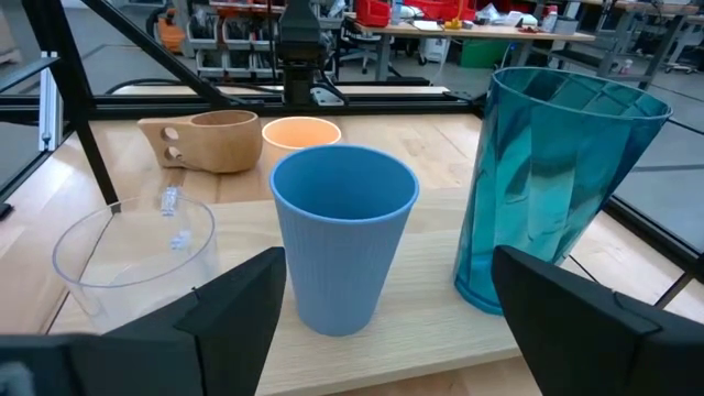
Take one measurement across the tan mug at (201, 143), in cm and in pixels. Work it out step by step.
Actual size ≈ 7.6 cm
Edges: (198, 115), (204, 170)
Apparent size = √((204 − 198)² + (170 − 115)²) = 55 px
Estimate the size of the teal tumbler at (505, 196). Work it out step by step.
Actual size ≈ 15.5 cm
Edges: (455, 265), (595, 77)
Apparent size = √((595 − 455)² + (265 − 77)²) = 234 px
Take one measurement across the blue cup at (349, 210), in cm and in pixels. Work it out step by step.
Actual size ≈ 11.2 cm
Edges: (335, 146), (372, 314)
Apparent size = √((372 − 335)² + (314 − 146)²) = 172 px
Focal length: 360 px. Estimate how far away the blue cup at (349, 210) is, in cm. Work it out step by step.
Depth = focal length × actual size ÷ apparent size = 360 × 11.2 ÷ 172 = 23.4 cm
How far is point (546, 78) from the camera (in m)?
0.232
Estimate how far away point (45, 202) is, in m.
0.400
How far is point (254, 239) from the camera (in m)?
0.309
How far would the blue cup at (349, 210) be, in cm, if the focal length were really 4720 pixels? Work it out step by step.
Depth = focal length × actual size ÷ apparent size = 4720 × 11.2 ÷ 172 = 307.3 cm
